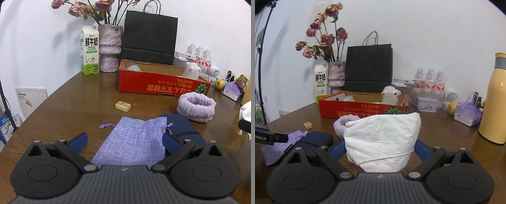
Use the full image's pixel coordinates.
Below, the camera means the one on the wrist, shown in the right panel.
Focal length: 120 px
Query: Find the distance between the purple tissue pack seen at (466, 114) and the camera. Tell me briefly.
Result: Maybe 15.1 in.
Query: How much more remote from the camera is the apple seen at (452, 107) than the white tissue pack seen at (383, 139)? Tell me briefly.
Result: Close to 13.6 in.
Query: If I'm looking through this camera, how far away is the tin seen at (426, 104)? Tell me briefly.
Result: The camera is 21.0 in from the tin seen at (426, 104).
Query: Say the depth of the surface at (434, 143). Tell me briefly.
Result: Approximately 10.9 in.
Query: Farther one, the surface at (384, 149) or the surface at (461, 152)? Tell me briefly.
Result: The surface at (384, 149), it's more distant.
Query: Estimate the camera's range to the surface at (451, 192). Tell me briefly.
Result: About 1.4 in.
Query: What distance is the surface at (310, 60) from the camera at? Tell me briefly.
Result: It's roughly 28.0 in from the lens.
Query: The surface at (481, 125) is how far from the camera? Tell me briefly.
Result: Around 12.3 in.
